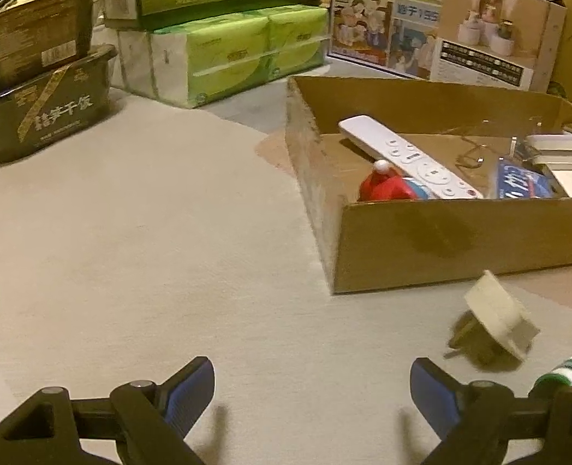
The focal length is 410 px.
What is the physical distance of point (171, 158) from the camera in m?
0.36

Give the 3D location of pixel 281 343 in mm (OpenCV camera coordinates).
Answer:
(-3, 58, 207)

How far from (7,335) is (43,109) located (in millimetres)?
279

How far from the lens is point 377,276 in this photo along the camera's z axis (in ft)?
0.74

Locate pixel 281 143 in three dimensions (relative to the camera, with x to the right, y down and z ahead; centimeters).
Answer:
(-0.5, -8.4, 38.2)

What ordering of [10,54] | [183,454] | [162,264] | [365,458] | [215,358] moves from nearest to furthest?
[183,454]
[365,458]
[215,358]
[162,264]
[10,54]

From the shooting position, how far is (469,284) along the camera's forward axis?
0.789ft

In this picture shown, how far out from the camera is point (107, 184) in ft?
1.08

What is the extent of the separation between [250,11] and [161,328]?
468 millimetres

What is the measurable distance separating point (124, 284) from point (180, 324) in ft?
0.17

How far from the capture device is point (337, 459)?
158mm

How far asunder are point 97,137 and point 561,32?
603 mm

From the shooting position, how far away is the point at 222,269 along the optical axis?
25.1 cm

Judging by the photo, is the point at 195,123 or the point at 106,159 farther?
the point at 195,123

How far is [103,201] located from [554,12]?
0.51m

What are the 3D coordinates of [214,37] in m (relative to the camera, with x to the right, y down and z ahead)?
(-0.083, -0.221, 0.421)

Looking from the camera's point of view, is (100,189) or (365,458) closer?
(365,458)

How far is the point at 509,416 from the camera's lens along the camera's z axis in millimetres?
77

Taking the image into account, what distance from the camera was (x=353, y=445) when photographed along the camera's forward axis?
16.3cm

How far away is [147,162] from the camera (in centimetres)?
35.9

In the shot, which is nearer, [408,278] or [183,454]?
[183,454]

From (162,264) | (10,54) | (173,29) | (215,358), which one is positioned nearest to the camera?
(215,358)

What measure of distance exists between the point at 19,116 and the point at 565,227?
1.651 feet
